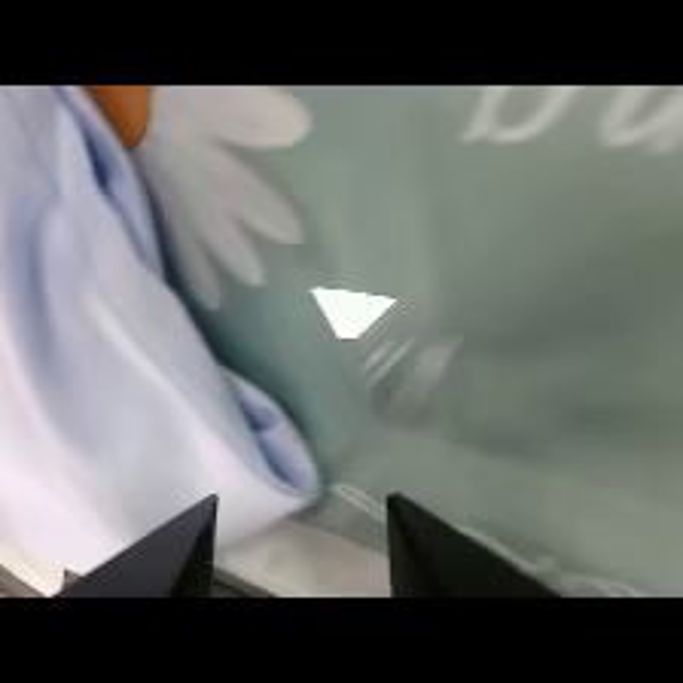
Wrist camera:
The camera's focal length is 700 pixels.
What's the range from the camera to pixel x=614, y=147? A rough figure will do.
0.12 m
Is it pixel x=327, y=111 or pixel x=266, y=364 that's closer to the camera?
pixel x=327, y=111
Say the depth of pixel x=535, y=410. A rough figure will do.
0.16 m
How far does the camera sit from pixel x=492, y=157? A rough figure will do.
0.13 m
which of pixel x=330, y=233 and pixel x=519, y=282 does the camera see from farther away
pixel x=330, y=233
